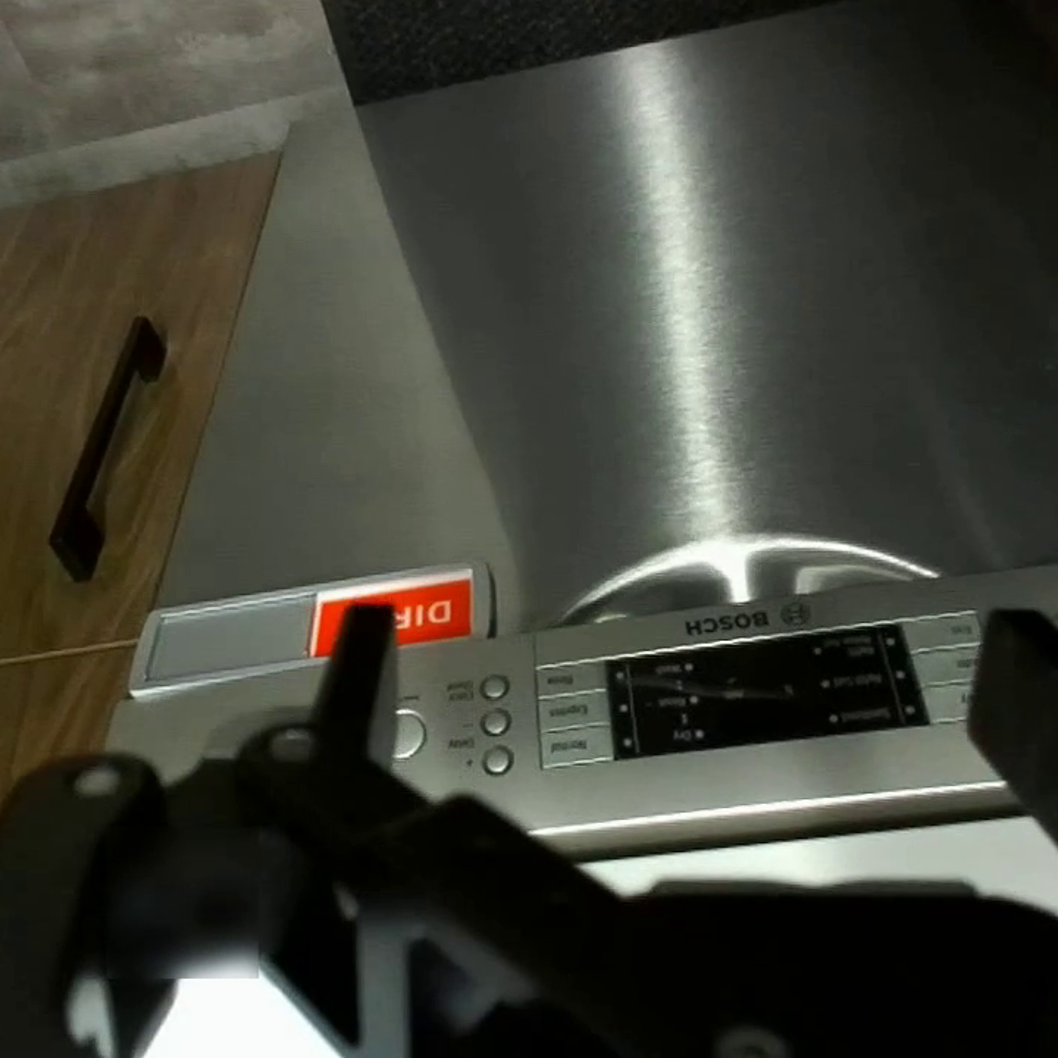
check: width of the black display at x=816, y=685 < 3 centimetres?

No

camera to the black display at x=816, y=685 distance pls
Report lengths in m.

0.428 metres

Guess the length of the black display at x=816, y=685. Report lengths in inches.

4.7 inches

